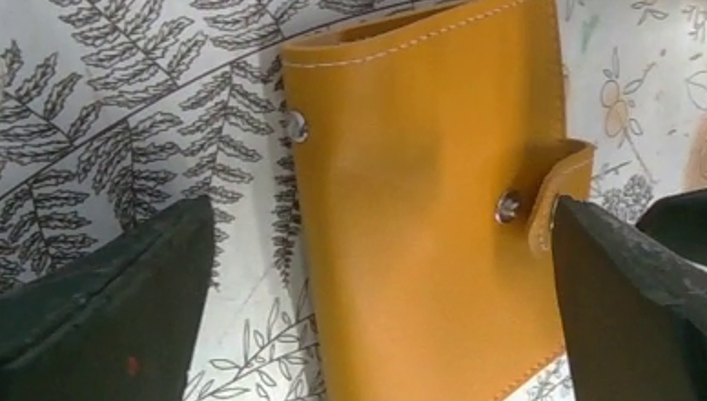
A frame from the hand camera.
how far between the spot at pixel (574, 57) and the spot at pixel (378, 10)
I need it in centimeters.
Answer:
7.9 cm.
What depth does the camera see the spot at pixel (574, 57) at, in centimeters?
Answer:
22.3 cm.
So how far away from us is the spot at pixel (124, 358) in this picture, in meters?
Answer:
0.104 m.
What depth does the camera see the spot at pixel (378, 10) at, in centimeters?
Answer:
17.1 cm.
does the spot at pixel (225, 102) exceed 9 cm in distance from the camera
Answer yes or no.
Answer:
Yes.
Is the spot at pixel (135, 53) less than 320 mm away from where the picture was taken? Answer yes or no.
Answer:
Yes.
